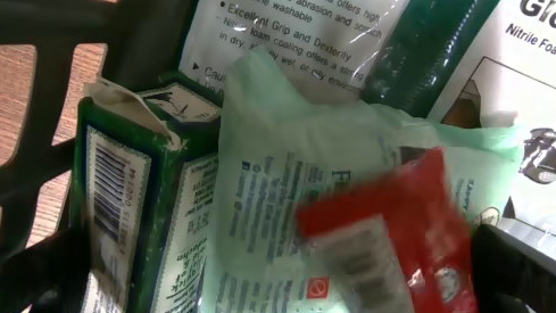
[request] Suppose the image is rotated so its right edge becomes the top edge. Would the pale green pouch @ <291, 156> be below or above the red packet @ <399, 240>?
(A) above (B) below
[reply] B
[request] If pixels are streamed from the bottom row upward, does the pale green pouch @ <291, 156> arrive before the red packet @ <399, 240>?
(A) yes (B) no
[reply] B
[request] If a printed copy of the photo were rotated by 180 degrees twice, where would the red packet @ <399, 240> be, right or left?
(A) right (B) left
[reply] A
